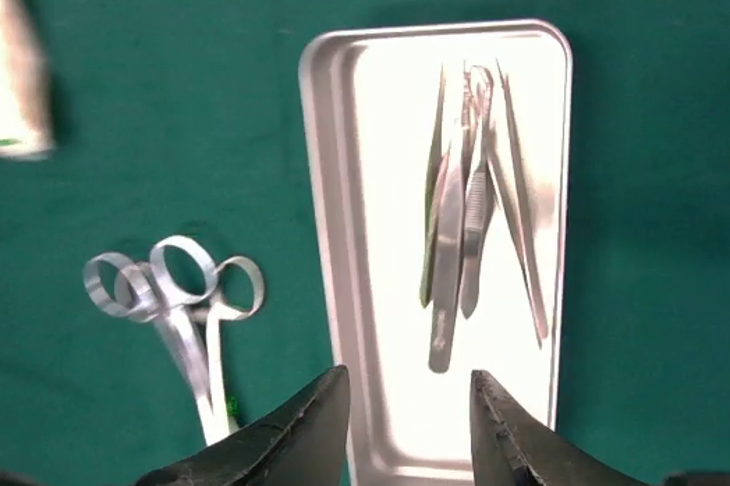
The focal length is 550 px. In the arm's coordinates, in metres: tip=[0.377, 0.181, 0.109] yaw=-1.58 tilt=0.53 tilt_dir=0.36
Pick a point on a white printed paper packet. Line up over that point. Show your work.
White printed paper packet: at (7, 85)
Spot straight below the gripper: (461, 278)
Offset right in the image ≈ -0.181 m
Offset up in the image ≈ 0.077 m
Image right, in the arm's axes = (cos(yaw), sin(yaw)) = (cos(-1.58), sin(-1.58)) = (-0.009, -1.000)
Image up, in the arm's axes = (-sin(yaw), cos(yaw)) = (1.000, -0.009)
Move = offset right × image right + offset up × image up = -0.181 × (-0.009, -1.000) + 0.077 × (1.000, -0.009) = (0.079, 0.180) m
New position = tip + move = (0.377, 0.181) + (0.079, 0.180) = (0.456, 0.361) m
Length of the move = √(0.079² + 0.180²) = 0.197 m
Lined up to begin with (within 0.02 m)? 0.197 ≥ 0.02, so no
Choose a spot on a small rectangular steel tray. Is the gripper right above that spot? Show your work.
Small rectangular steel tray: at (367, 80)
Spot straight below the gripper: (461, 278)
Offset right in the image ≈ -0.037 m
Offset up in the image ≈ 0.078 m
Image right, in the arm's axes = (cos(yaw), sin(yaw)) = (cos(-1.58), sin(-1.58)) = (-0.009, -1.000)
Image up, in the arm's axes = (-sin(yaw), cos(yaw)) = (1.000, -0.009)
Move = offset right × image right + offset up × image up = -0.037 × (-0.009, -1.000) + 0.078 × (1.000, -0.009) = (0.078, 0.036) m
New position = tip + move = (0.377, 0.181) + (0.078, 0.036) = (0.455, 0.217) m
Length of the move = √(0.078² + 0.036²) = 0.086 m
Lined up (within 0.02 m)? 0.086 ≥ 0.02, so no
